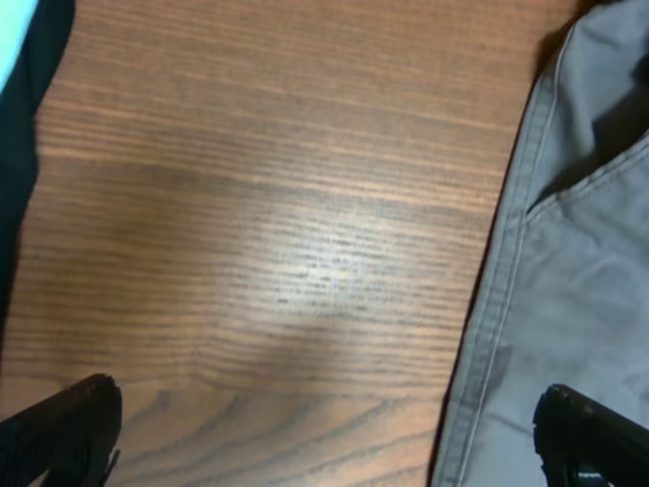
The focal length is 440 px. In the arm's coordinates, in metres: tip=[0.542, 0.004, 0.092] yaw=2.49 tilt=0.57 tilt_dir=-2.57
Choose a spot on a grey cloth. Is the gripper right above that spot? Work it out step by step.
Grey cloth: at (617, 313)
Where the gripper would land: (280, 340)
Gap right in the picture: about 0.174 m
Gap up in the picture: about 0.012 m
Picture right, in the arm's axes = (cos(yaw), sin(yaw)) = (cos(2.49), sin(2.49)) = (-0.795, 0.606)
Picture up, in the arm's axes = (-sin(yaw), cos(yaw)) = (-0.606, -0.795)
Move = gap right * picture right + gap up * picture up = 0.174 * (-0.795, 0.606) + 0.012 * (-0.606, -0.795) = (-0.146, 0.096) m
New position = tip + move = (0.542, 0.004) + (-0.146, 0.096) = (0.396, 0.100) m
Distance to move = sqrt((-0.146)^2 + 0.096^2) = 0.175 m
Lined up (within 0.02 m)? 0.175 >= 0.02, so no
